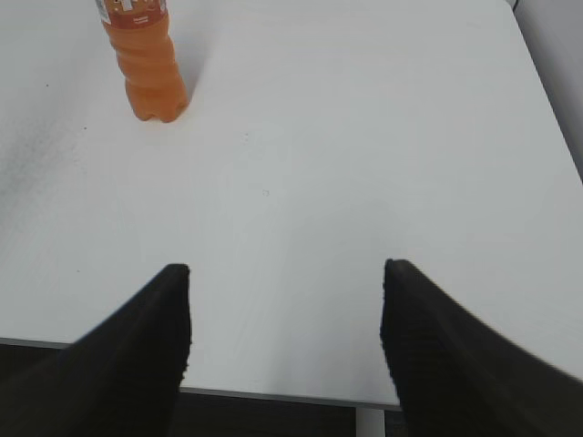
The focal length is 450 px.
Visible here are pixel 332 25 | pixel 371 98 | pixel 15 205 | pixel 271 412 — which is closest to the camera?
pixel 271 412

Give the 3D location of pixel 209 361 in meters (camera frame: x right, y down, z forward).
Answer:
(-0.064, 0.122, 0.342)

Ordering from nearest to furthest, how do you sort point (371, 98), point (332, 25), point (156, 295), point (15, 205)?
point (156, 295) → point (15, 205) → point (371, 98) → point (332, 25)

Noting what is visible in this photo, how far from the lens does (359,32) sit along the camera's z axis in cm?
61.1

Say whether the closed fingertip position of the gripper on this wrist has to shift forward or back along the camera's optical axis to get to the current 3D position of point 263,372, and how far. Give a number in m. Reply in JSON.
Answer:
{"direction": "forward", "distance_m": 0.217}

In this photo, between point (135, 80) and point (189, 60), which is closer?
point (135, 80)

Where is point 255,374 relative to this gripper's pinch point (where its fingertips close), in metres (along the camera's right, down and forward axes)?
(-0.028, 0.105, 0.217)

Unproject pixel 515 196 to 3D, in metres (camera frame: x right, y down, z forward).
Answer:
(0.220, -0.006, 0.447)

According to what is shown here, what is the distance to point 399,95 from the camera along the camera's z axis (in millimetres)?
534

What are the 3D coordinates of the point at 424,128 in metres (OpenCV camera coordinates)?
(0.147, -0.082, 0.501)

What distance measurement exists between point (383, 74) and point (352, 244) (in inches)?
10.03

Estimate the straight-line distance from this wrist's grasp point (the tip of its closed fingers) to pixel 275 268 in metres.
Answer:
0.272

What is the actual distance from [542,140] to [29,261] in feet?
1.725

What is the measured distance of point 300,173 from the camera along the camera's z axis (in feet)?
1.500

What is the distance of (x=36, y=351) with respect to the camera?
35.3cm

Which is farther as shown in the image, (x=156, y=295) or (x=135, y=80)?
(x=135, y=80)

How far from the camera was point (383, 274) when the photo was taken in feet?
1.279

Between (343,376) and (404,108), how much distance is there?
0.314 meters

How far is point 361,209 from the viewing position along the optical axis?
431mm

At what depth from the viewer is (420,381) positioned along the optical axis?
93 mm

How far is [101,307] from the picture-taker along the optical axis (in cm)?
36.7

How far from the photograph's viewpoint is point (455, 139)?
491 mm

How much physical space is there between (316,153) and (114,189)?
0.679 ft

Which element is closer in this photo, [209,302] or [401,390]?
[401,390]

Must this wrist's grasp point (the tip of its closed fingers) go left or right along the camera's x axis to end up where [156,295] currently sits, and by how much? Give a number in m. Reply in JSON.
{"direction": "left", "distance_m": 0.029}

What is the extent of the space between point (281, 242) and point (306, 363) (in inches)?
4.32
